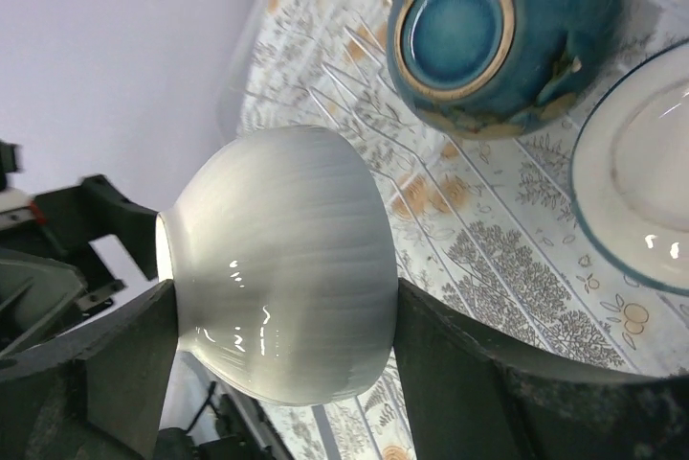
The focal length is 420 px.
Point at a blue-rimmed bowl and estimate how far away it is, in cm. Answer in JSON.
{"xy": [644, 183], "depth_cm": 15.3}
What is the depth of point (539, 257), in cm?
26.8
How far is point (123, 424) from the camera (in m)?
0.094
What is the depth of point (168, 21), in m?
0.601
